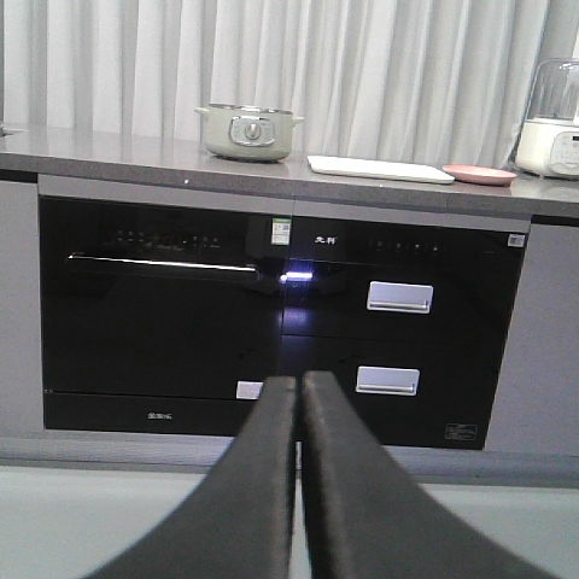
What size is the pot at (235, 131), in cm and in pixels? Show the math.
Actual size ≈ 23.4 cm
Endpoints: (205, 129), (291, 136)
Size in pixels = √((291 - 205)² + (136 - 129)²) = 86 px
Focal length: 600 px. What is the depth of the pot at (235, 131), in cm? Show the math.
Distance from the camera = focal length · actual size / size in pixels = 600 · 23.4 / 86 = 163.3 cm
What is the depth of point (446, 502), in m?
1.611
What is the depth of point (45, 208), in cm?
139.1
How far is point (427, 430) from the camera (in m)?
1.647
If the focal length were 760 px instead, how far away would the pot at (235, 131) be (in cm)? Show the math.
Distance from the camera = focal length · actual size / size in pixels = 760 · 23.4 / 86 = 206.8 cm
